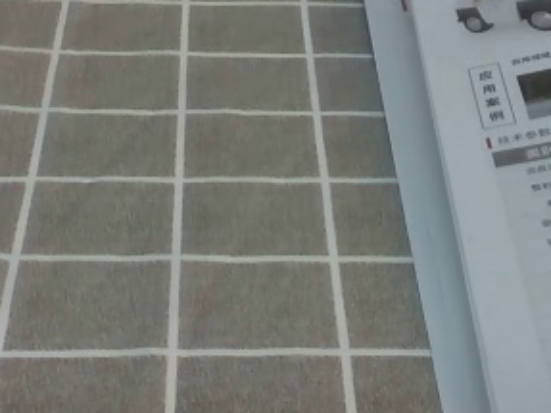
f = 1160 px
Given the point at (431, 273) and the point at (41, 52), the farther one from the lens is the point at (41, 52).
The point at (4, 252) and the point at (41, 52) sit about 117 millimetres from each other.
The point at (369, 402) and the point at (66, 229) are 114 millimetres apart.
The camera sees the point at (369, 402) at a depth of 308 millimetres.
